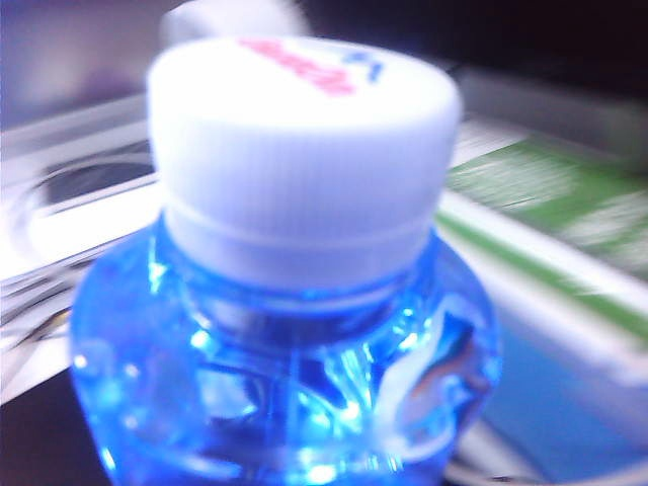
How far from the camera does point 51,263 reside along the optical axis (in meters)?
0.50

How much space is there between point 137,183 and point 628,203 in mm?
545

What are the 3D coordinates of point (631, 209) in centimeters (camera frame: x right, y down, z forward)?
(19.3, -2.1, 29.6)

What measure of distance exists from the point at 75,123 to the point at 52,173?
78 mm

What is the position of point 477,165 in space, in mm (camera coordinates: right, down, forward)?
(116, -60, 364)

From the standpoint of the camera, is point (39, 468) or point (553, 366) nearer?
point (553, 366)

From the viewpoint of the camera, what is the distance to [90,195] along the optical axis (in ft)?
1.93

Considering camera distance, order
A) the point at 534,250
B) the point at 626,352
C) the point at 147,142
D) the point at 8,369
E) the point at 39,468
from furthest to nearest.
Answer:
the point at 147,142
the point at 8,369
the point at 39,468
the point at 534,250
the point at 626,352

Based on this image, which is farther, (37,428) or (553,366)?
(37,428)

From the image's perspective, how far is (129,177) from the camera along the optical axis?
2.017 feet

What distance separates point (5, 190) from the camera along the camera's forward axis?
2.089 feet

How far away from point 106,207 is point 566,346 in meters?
0.53

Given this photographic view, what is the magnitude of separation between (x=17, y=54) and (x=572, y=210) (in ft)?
2.14

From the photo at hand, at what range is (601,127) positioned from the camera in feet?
1.15

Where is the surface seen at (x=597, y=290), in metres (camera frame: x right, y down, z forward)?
(0.142, 0.026, 0.246)

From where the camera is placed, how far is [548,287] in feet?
0.84

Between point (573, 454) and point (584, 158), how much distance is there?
21.7 cm

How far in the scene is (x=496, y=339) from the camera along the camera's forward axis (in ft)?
0.88

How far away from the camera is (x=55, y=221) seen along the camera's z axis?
55.9cm

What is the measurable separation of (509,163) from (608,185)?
6.9cm

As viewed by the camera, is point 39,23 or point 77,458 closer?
point 77,458

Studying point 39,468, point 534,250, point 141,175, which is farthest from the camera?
point 141,175

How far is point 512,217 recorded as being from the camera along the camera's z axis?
0.30 m
